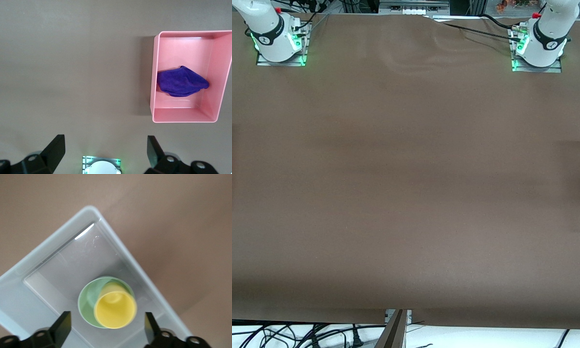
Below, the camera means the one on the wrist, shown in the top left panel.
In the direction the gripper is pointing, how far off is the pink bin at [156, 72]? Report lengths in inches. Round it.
Still 13 inches.
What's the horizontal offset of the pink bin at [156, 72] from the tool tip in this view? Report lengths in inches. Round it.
Something like 6 inches right.
